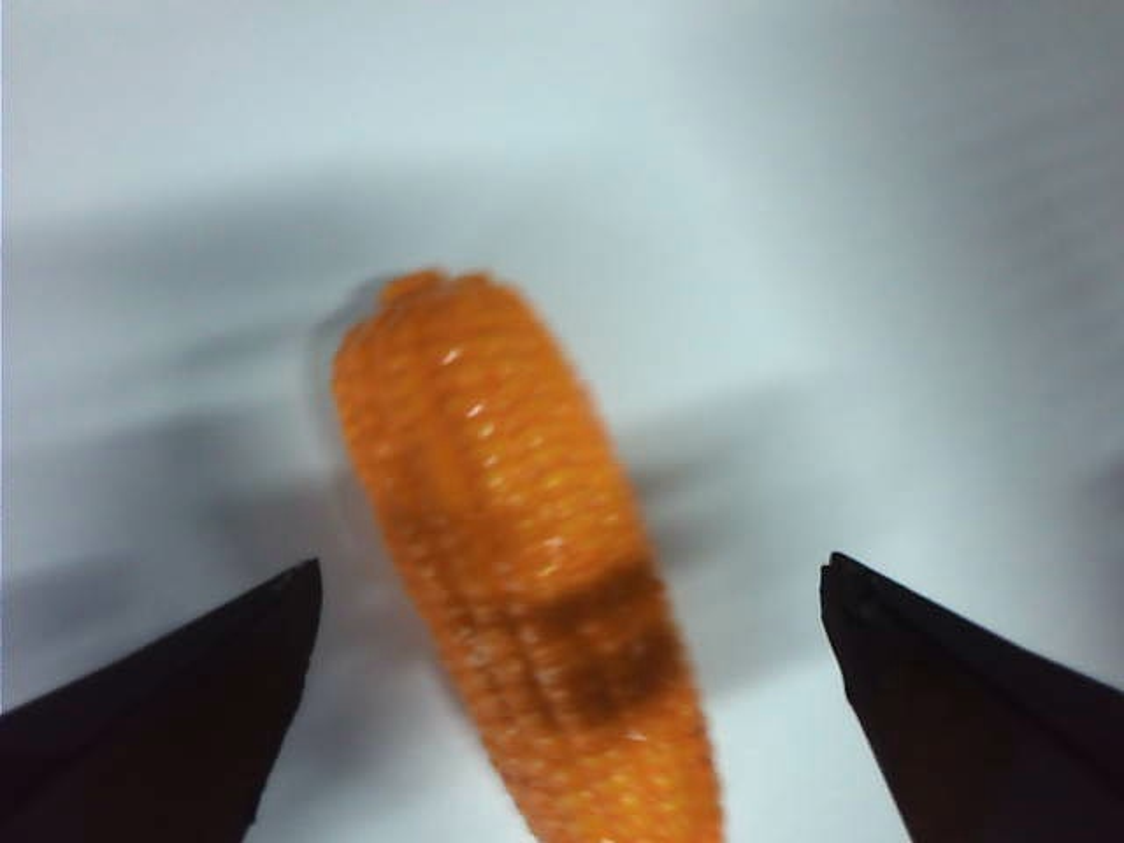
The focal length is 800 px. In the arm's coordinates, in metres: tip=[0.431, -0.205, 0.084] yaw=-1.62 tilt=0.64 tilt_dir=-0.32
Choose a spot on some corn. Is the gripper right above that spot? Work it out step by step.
Corn: at (527, 561)
Going straight down, the gripper lands at: (551, 590)
Error right in the picture ≈ -0.004 m
Error up in the picture ≈ 0.006 m
Picture right, in the arm's axes = (cos(yaw), sin(yaw)) = (cos(-1.62), sin(-1.62)) = (-0.049, -0.999)
Picture up, in the arm's axes = (-sin(yaw), cos(yaw)) = (0.999, -0.049)
Move = error right × picture right + error up × picture up = -0.004 × (-0.049, -0.999) + 0.006 × (0.999, -0.049) = (0.006, 0.004) m
Goal = tip + move = (0.431, -0.205) + (0.006, 0.004) = (0.437, -0.201) m
Length of the move = √(0.006² + 0.004²) = 0.007 m
Lined up (within 0.02 m)? 0.007 < 0.02, so yes
